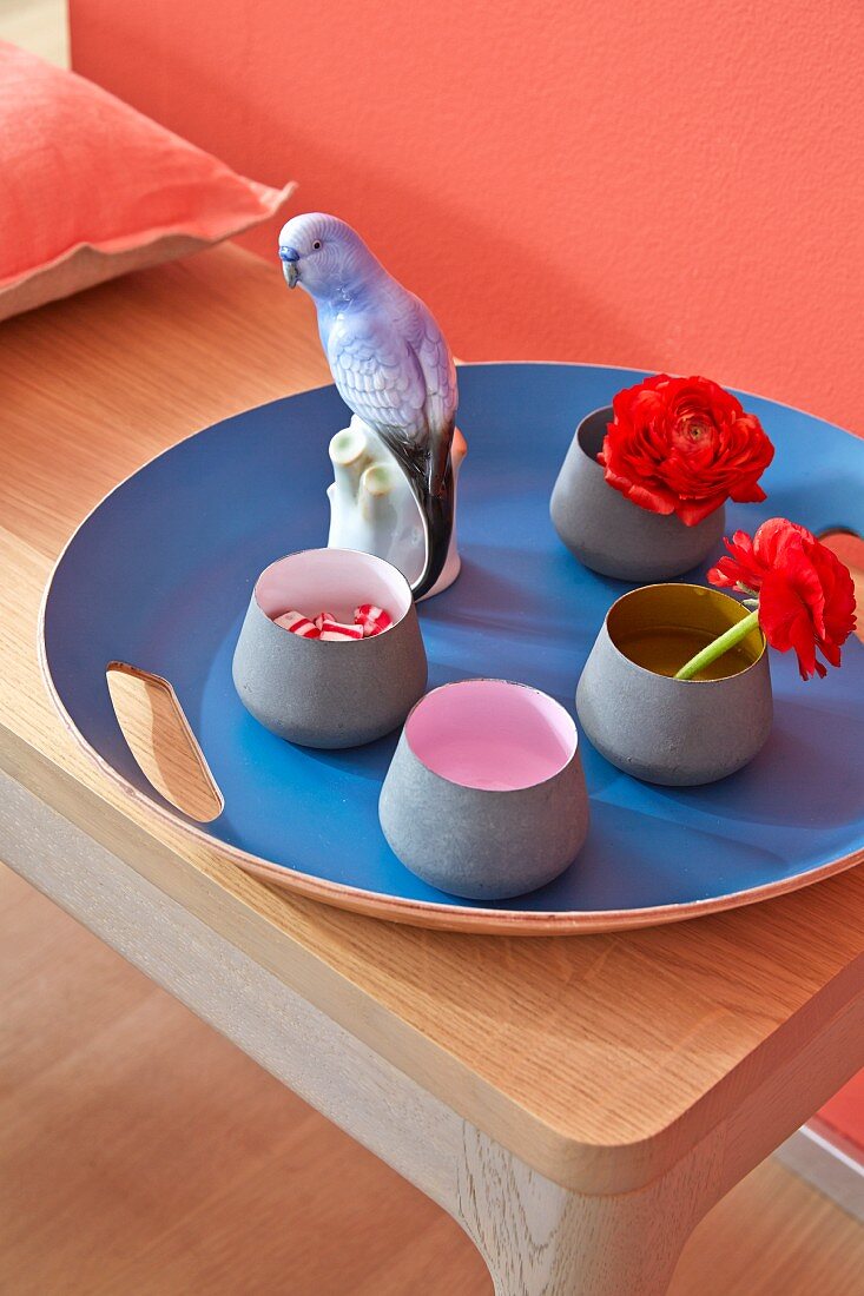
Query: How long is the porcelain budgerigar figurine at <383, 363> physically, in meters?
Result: About 0.186 m.
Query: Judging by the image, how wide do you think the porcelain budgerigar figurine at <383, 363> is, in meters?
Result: About 0.057 m.
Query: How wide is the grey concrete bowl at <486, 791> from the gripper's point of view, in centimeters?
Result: About 9.5 cm.
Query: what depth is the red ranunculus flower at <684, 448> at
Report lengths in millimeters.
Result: About 1067 mm.
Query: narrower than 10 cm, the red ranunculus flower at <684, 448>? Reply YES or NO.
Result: YES.
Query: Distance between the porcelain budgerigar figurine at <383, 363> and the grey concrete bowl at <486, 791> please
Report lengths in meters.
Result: About 0.250 m.
